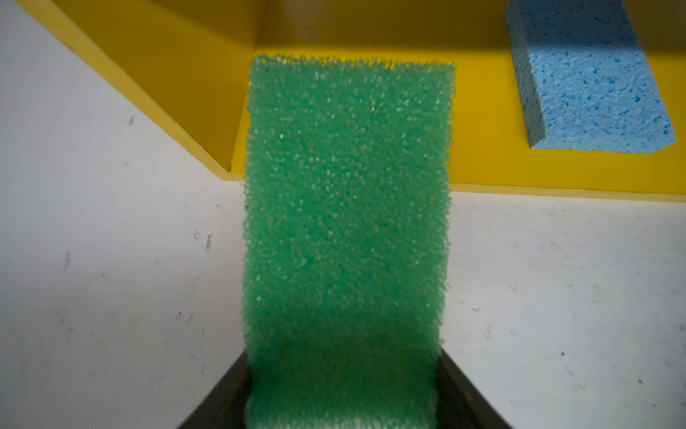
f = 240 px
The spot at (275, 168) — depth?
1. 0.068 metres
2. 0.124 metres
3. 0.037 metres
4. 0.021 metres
1
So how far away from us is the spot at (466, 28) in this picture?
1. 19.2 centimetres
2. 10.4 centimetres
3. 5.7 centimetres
1
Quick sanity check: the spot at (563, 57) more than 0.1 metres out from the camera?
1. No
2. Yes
2
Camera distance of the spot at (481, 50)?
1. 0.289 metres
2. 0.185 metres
2
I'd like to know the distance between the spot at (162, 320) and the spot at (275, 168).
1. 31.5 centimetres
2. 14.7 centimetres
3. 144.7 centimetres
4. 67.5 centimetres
2
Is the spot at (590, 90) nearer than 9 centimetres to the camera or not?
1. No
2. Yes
1
